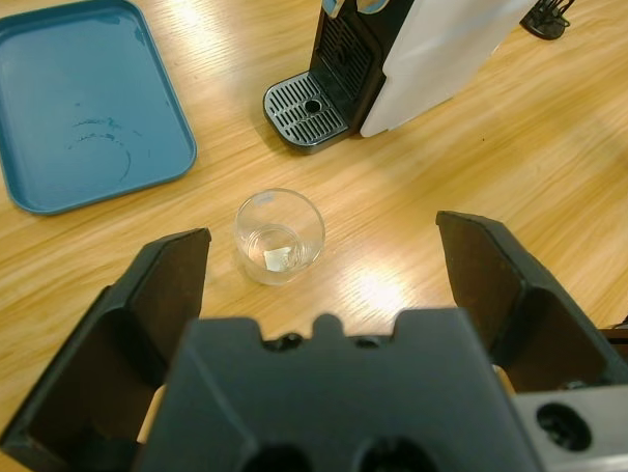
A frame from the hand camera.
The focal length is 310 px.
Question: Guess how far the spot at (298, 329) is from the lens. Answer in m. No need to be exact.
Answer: 0.30

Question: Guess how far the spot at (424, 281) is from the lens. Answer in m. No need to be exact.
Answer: 0.35

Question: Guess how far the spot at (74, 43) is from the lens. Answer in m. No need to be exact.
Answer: 0.34

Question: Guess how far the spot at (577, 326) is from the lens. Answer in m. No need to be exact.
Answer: 0.06

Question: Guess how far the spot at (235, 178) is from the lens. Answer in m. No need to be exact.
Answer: 0.34

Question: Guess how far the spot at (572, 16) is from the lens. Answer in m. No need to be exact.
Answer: 0.57

